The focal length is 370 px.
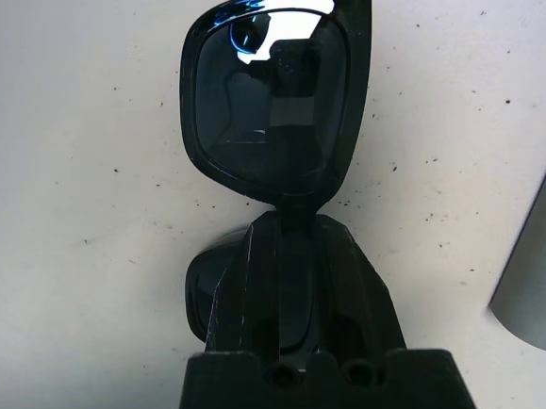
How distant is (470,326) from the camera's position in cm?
16.8

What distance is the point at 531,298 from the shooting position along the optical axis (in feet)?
0.46

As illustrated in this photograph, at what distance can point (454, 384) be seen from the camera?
5.9cm

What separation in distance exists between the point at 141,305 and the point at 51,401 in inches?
2.87

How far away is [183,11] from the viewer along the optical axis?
0.362ft

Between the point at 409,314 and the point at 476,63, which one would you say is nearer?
the point at 476,63

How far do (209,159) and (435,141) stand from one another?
80 mm

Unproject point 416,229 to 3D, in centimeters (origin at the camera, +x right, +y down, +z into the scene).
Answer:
(5.6, 1.0, 14.6)

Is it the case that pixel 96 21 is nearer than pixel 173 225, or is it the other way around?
pixel 96 21

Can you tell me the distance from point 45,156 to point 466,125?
147 mm

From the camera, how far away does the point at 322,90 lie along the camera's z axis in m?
0.10

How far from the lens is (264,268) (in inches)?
3.66

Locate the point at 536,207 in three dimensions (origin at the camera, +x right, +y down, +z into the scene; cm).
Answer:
(9.8, 0.1, 14.2)

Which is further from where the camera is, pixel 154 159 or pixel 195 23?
pixel 154 159

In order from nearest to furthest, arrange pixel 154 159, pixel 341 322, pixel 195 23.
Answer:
pixel 341 322
pixel 195 23
pixel 154 159

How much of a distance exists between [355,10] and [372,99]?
0.121 ft

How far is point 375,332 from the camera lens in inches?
2.93

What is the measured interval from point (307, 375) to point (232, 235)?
0.09m

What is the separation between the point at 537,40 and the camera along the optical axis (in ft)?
0.40

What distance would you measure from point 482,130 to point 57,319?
0.592ft

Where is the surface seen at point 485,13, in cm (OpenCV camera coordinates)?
(6.7, -6.0, 11.7)

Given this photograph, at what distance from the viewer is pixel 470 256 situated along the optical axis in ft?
0.50

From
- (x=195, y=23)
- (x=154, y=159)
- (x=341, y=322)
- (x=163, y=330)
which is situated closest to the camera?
(x=341, y=322)
